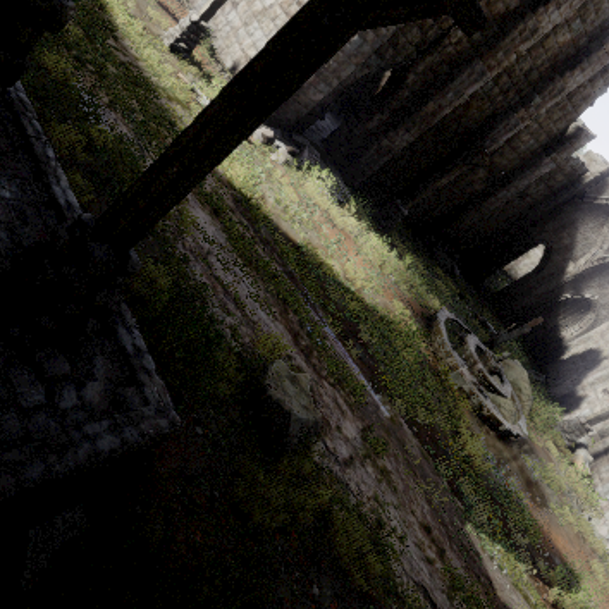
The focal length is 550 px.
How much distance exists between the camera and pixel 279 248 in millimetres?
12276

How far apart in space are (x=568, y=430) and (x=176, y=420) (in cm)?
2050

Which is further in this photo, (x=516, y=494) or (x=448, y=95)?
(x=448, y=95)

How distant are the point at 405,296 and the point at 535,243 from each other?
16932 millimetres

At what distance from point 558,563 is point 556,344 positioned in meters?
21.8

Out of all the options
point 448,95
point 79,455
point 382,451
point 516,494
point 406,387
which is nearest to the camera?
point 79,455

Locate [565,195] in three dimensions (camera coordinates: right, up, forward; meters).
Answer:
(13.70, 5.94, 29.81)

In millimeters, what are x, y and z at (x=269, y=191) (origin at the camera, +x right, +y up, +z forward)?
(-949, 2980, 14090)

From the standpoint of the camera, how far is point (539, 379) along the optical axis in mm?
27027

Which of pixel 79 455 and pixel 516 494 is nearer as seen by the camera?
pixel 79 455

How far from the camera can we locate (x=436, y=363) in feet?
51.9

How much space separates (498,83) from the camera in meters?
20.2

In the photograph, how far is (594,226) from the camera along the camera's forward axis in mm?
30724

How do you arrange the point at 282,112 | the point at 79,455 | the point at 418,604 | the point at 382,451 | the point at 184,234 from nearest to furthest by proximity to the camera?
the point at 79,455 < the point at 418,604 < the point at 184,234 < the point at 382,451 < the point at 282,112

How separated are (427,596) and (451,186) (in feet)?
64.7

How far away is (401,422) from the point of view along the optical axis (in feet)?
39.1

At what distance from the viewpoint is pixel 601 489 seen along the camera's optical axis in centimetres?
2191

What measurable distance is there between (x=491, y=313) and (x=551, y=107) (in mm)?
11550

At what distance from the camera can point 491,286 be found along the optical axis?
1478 inches

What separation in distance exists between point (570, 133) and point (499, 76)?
721 centimetres

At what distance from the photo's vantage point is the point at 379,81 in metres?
25.8

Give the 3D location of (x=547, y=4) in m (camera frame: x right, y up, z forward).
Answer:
(7.68, 9.56, 17.08)

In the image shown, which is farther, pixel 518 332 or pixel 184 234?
pixel 518 332
